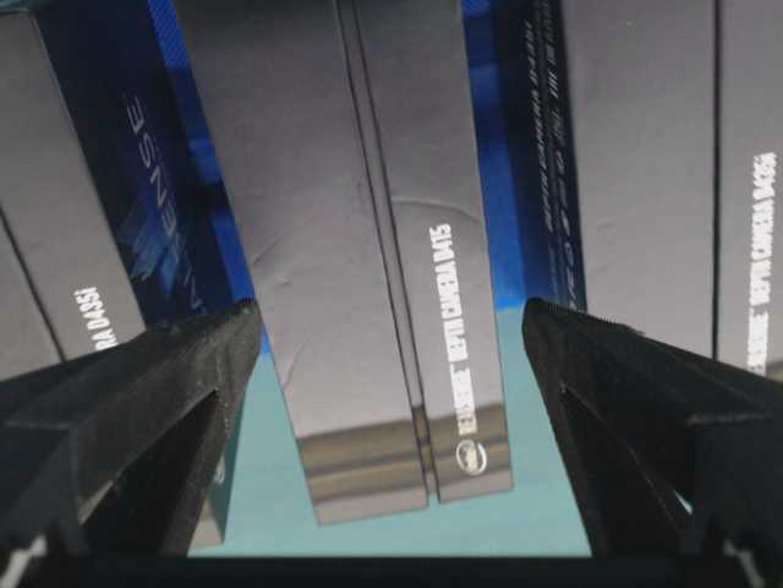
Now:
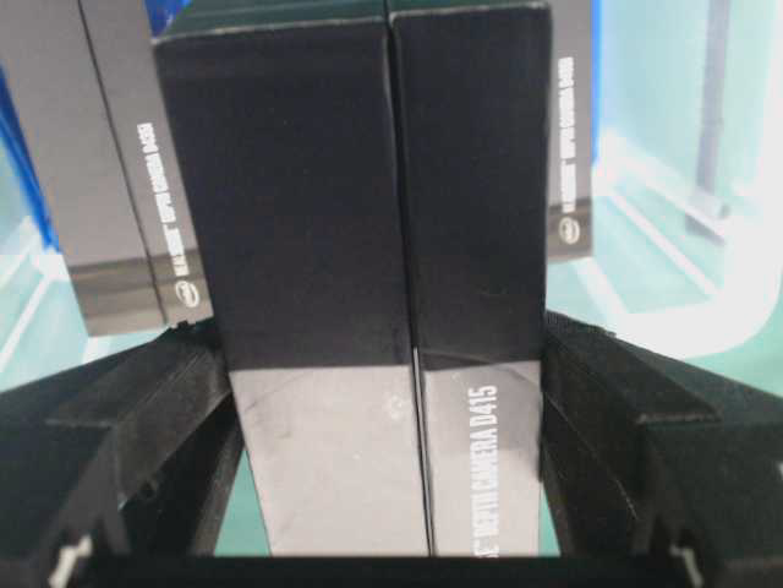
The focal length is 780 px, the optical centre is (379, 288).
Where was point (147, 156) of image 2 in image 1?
[94, 333]
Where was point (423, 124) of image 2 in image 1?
out of view
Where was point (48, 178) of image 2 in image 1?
out of view
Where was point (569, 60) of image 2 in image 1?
[772, 159]
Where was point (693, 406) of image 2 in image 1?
on the gripper
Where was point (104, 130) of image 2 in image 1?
[24, 300]
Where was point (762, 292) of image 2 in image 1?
out of view
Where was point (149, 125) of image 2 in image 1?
[93, 290]
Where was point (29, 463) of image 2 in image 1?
on the gripper
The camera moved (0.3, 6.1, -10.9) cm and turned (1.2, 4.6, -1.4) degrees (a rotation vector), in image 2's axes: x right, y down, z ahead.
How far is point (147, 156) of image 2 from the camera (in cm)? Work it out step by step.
Match in image 1: (94, 333)
Lens distortion: small
Without the rotation = (94, 333) rotated by (-1.2, -4.6, 1.4) degrees = (19, 343)
Shift in y = 343 - 156 = 187 px
Pixels from centre = 343 - 288 = 55 px
Depth = (focal length * move down - pixels from centre * move ahead) / shift = (780 * 6.1 - 55 * (-10.9)) / 187 = (4758 - (-599.5)) / 187 = 5357.5 / 187 = 28.6 cm
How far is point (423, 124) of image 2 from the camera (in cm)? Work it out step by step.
Match in image 1: out of view, so can't triangulate
Depth by eye ~ 11.1 cm
